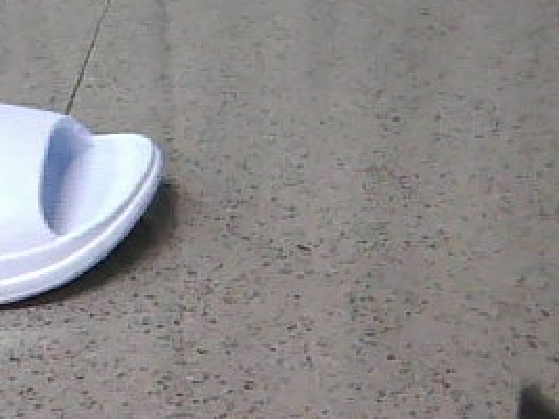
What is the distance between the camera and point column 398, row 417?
36.3 centimeters.
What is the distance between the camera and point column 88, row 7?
65.2 centimeters.
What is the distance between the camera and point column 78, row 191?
44.0 centimeters.
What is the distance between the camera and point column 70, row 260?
40.2 centimeters.
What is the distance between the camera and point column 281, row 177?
49.0 centimeters.
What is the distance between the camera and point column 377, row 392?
37.2 centimeters.
